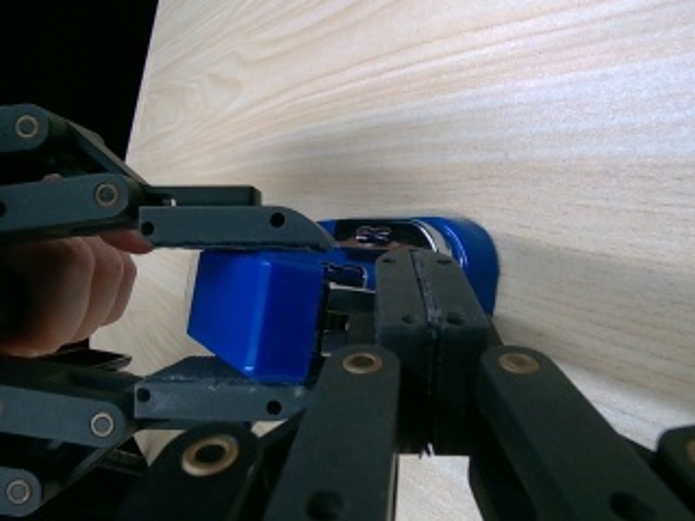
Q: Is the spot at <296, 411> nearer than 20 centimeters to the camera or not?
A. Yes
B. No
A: A. Yes
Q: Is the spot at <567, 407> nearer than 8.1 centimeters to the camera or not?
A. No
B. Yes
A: B. Yes
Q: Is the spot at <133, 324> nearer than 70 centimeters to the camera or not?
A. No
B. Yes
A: B. Yes
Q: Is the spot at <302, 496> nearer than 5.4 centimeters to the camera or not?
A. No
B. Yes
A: B. Yes
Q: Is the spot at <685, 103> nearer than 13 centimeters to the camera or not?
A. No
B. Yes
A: B. Yes
